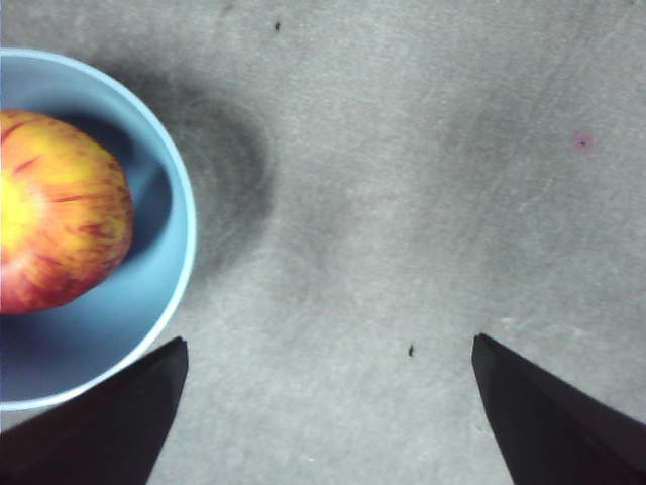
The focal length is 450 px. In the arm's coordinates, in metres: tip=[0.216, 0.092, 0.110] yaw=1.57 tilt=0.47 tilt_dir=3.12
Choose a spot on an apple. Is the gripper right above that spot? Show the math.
Apple: at (66, 201)
Going straight down, the gripper lands at: (329, 323)
Error right in the picture ≈ -0.085 m
Error up in the picture ≈ 0.043 m
Picture right, in the arm's axes = (cos(yaw), sin(yaw)) = (cos(1.57), sin(1.57)) = (0.001, 1.000)
Picture up, in the arm's axes = (-sin(yaw), cos(yaw)) = (-1.000, 0.001)
Move = error right × picture right + error up × picture up = -0.085 × (0.001, 1.000) + 0.043 × (-1.000, 0.001) = (-0.043, -0.085) m
New position = tip + move = (0.216, 0.092) + (-0.043, -0.085) = (0.173, 0.007) m
Length of the move = √((-0.043)² + (-0.085)²) = 0.095 m
Lined up (within 0.02 m)? 0.095 ≥ 0.02, so no
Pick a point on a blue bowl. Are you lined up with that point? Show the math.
Blue bowl: at (59, 351)
Going straight down, the gripper lands at: (329, 323)
Error right in the picture ≈ -0.104 m
Error up in the picture ≈ -0.009 m
Picture right, in the arm's axes = (cos(yaw), sin(yaw)) = (cos(1.57), sin(1.57)) = (0.001, 1.000)
Picture up, in the arm's axes = (-sin(yaw), cos(yaw)) = (-1.000, 0.001)
Move = error right × picture right + error up × picture up = -0.104 × (0.001, 1.000) + (-0.009) × (-1.000, 0.001) = (0.009, -0.104) m
New position = tip + move = (0.216, 0.092) + (0.009, -0.104) = (0.225, -0.012) m
Length of the move = √(0.009² + (-0.104)²) = 0.104 m
Lined up (within 0.02 m)? 0.104 ≥ 0.02, so no
